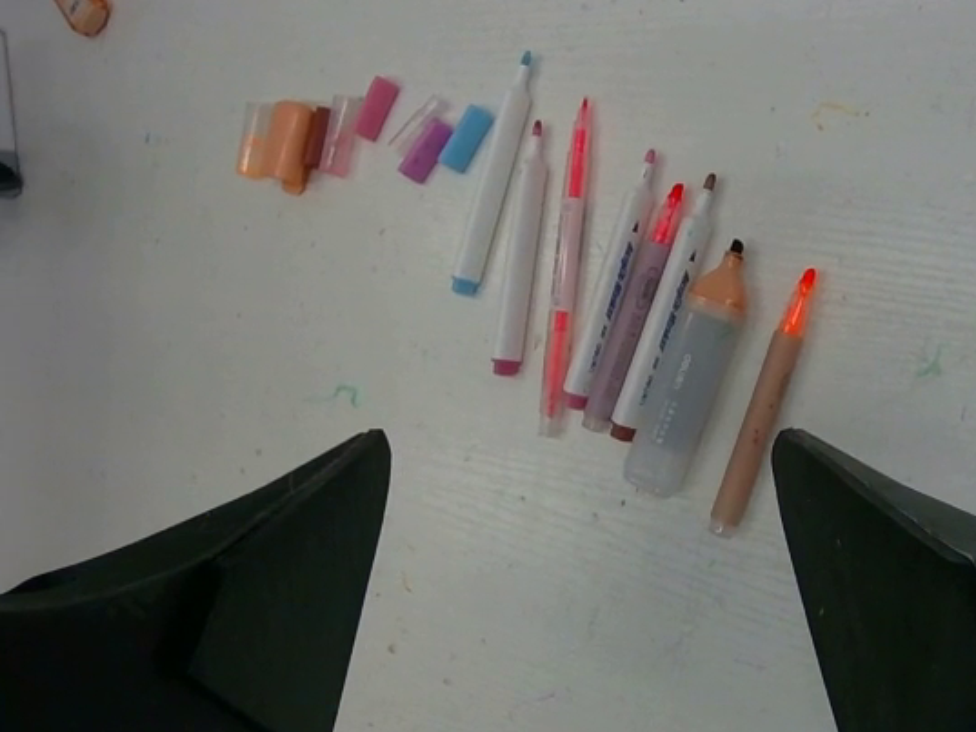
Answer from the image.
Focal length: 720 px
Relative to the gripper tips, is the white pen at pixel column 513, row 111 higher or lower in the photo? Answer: In the photo, the white pen at pixel column 513, row 111 appears higher than the gripper tips.
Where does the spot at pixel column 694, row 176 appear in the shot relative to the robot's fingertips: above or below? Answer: In the shot, the spot at pixel column 694, row 176 is above the robot's fingertips.
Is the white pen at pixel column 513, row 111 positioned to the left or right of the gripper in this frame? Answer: For alignment with the white pen at pixel column 513, row 111, the direction of travel is left.
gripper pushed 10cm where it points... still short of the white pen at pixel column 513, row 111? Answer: yes
